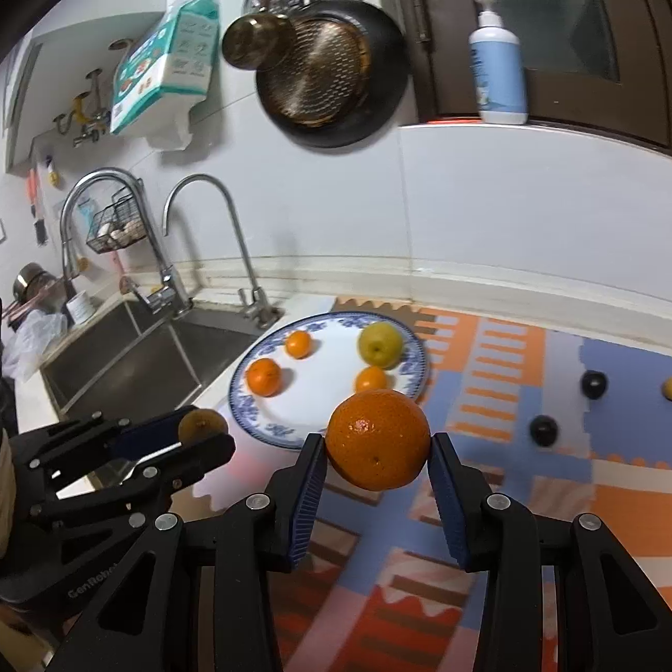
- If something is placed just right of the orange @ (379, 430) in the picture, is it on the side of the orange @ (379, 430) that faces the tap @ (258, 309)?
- no
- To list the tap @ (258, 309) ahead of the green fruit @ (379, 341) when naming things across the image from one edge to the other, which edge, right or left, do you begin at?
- left
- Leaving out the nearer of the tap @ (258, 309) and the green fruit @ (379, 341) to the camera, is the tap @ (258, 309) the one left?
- yes
